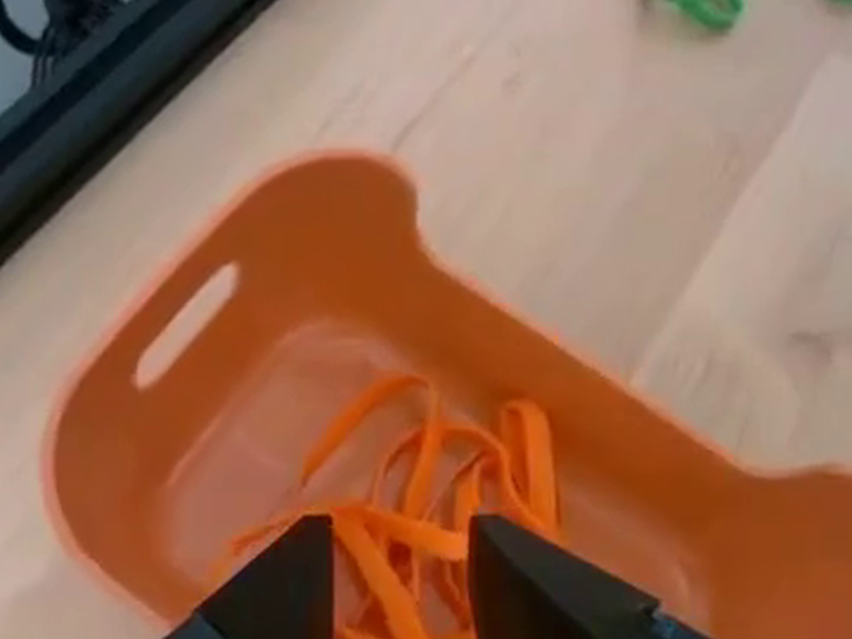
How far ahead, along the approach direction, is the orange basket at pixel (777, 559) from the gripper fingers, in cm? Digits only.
5.4
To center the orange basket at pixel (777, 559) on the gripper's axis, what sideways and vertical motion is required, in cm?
8.9 to the right; 3.0 down
